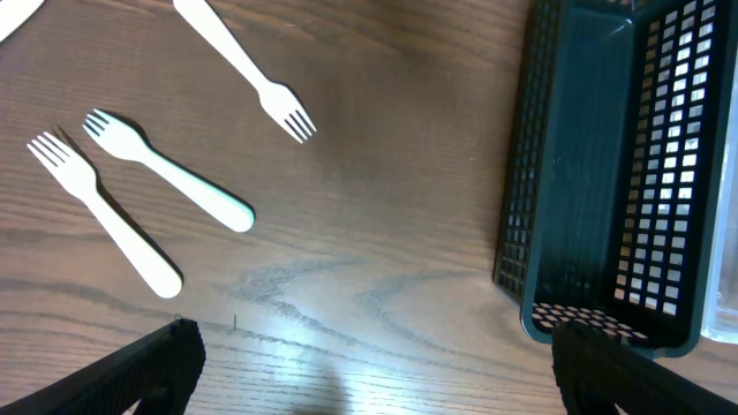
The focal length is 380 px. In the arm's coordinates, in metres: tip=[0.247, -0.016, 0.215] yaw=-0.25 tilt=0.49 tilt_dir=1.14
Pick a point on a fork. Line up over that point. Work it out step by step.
Fork: pixel (73, 172)
Spot straight below the gripper: (345, 253)
Error right in the image ≈ -0.221 m
Error up in the image ≈ 0.065 m
Image right, in the arm's axes = (cos(yaw), sin(yaw)) = (cos(-0.25), sin(-0.25)) = (0.969, -0.247)
Image up, in the arm's axes = (-sin(yaw), cos(yaw)) = (0.247, 0.969)
Move = error right × image right + error up × image up = -0.221 × (0.969, -0.247) + 0.065 × (0.247, 0.969) = (-0.198, 0.118) m
Goal = tip + move = (0.247, -0.016) + (-0.198, 0.118) = (0.049, 0.102) m
Length of the move = √((-0.198)² + 0.118²) = 0.230 m
Lined up to begin with (within 0.02 m)? 0.230 ≥ 0.02, so no
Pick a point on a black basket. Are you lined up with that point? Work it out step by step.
Black basket: pixel (618, 142)
Spot straight below the gripper: (345, 253)
Error right in the image ≈ 0.247 m
Error up in the image ≈ 0.102 m
Image right, in the arm's axes = (cos(yaw), sin(yaw)) = (cos(-0.25), sin(-0.25)) = (0.969, -0.247)
Image up, in the arm's axes = (-sin(yaw), cos(yaw)) = (0.247, 0.969)
Move = error right × image right + error up × image up = 0.247 × (0.969, -0.247) + 0.102 × (0.247, 0.969) = (0.265, 0.038) m
Goal = tip + move = (0.247, -0.016) + (0.265, 0.038) = (0.512, 0.022) m
Length of the move = √(0.265² + 0.038²) = 0.268 m
Lined up (within 0.02 m)? 0.268 ≥ 0.02, so no
